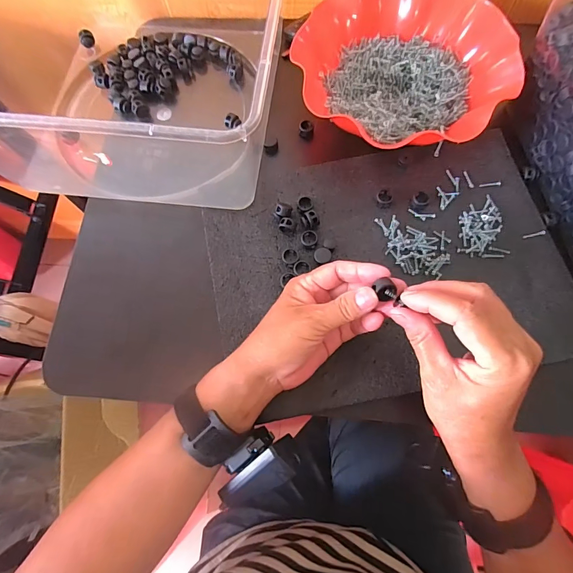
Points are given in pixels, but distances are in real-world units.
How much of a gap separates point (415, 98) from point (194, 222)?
0.283 m

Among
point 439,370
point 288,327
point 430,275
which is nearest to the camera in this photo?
point 439,370

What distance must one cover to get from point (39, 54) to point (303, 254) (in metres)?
0.613

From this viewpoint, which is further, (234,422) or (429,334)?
(234,422)

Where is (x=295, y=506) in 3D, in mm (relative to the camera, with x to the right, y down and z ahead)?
(12, 277, 455)

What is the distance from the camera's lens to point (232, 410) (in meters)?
0.282

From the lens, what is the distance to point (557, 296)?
0.337 metres

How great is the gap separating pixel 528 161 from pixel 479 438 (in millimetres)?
310

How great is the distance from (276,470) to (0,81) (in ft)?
2.332

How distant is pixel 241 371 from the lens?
280 millimetres

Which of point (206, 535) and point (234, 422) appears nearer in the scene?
point (234, 422)

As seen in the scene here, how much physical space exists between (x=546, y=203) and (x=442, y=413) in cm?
27.6

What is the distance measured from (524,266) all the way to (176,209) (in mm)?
352

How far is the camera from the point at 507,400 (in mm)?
221

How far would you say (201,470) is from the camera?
0.284 metres

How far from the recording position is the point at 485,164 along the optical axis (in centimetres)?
38.7

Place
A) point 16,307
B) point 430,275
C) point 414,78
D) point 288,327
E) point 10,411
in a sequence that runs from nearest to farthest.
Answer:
point 288,327, point 430,275, point 414,78, point 10,411, point 16,307

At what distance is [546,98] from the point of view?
0.350 m

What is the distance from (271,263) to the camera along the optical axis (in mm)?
363

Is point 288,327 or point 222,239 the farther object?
point 222,239

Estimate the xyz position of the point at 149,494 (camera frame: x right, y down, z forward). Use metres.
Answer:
(-0.098, 0.149, 0.259)

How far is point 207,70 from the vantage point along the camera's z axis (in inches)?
18.85

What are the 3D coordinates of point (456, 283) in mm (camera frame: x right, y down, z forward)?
(116, -2, 247)
